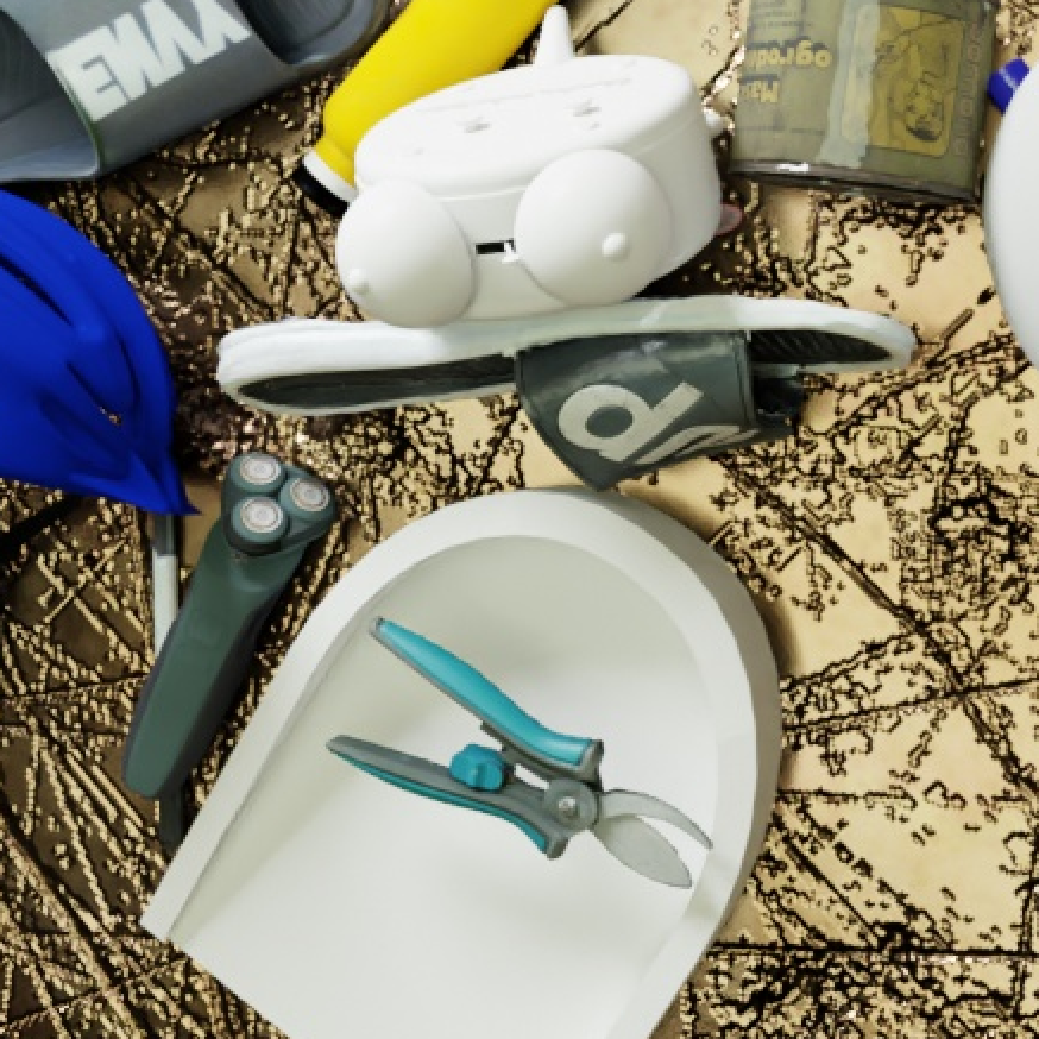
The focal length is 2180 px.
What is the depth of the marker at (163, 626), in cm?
88.3
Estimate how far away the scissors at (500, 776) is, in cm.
79.4
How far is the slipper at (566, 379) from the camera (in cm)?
79.4
